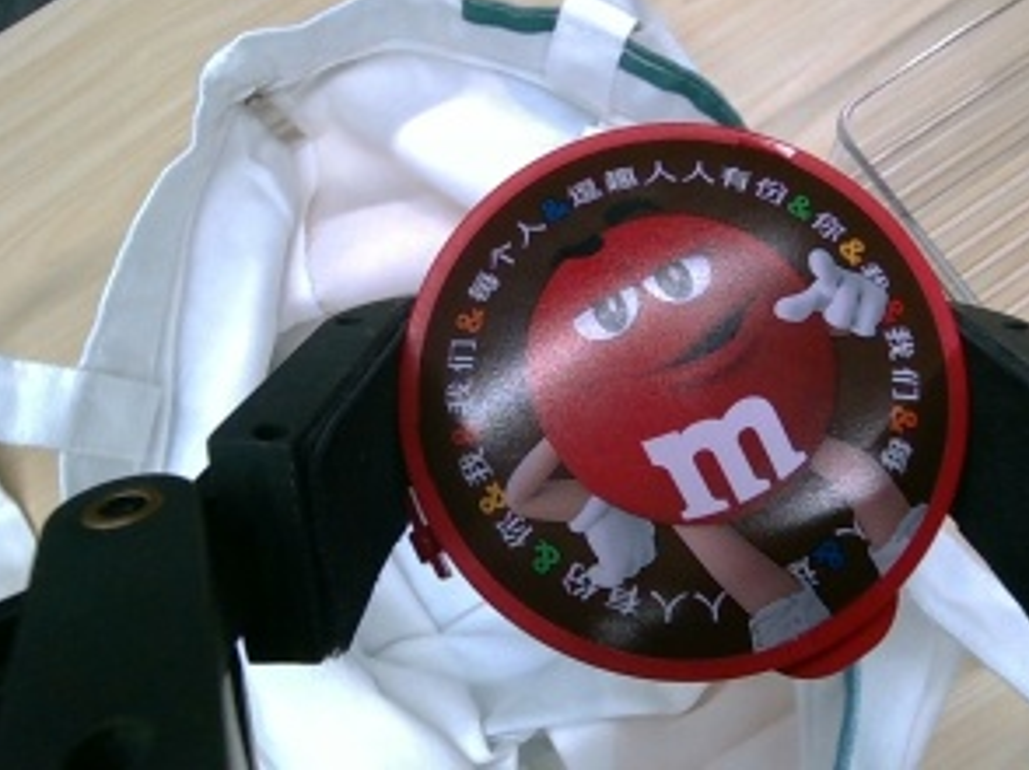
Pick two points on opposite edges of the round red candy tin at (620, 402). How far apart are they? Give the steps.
Real span ~ 6.4 cm
Edge pixels: (404, 402), (964, 402)
Apparent span = 964 - 404 = 560 px
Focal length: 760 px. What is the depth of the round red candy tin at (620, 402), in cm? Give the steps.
Distance from the camera = focal length * real span / apparent span = 760 * 6.4 / 560 = 8.7 cm
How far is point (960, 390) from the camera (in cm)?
8.7
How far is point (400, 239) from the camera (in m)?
0.29
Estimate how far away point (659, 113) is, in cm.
24.8
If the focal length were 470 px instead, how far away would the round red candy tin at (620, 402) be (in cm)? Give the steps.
Distance from the camera = focal length * real span / apparent span = 470 * 6.4 / 560 = 5.4 cm
